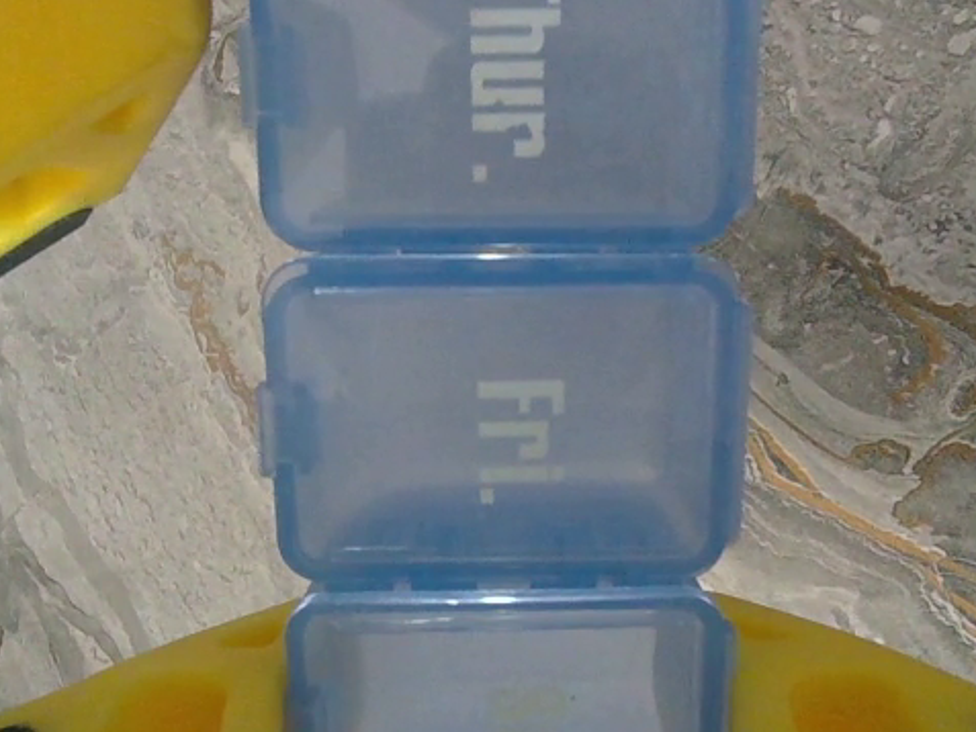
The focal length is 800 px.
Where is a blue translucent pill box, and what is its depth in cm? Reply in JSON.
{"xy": [502, 64], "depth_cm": 6.0}
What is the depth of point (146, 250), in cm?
24.1
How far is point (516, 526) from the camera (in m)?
0.07
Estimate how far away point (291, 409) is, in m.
0.07
